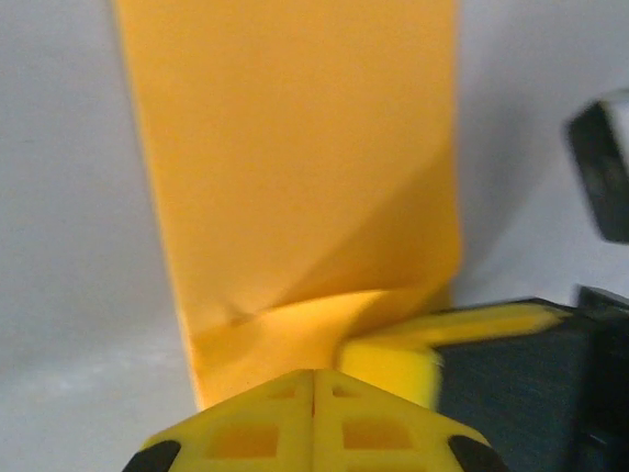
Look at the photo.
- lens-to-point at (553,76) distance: 6.4 in
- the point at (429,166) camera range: 5.5 in
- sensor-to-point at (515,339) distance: 4.1 in
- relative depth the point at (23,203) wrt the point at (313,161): -1.3 in
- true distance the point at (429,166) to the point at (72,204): 4.1 in
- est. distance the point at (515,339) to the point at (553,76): 4.4 in
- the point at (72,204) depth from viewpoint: 3.5 in
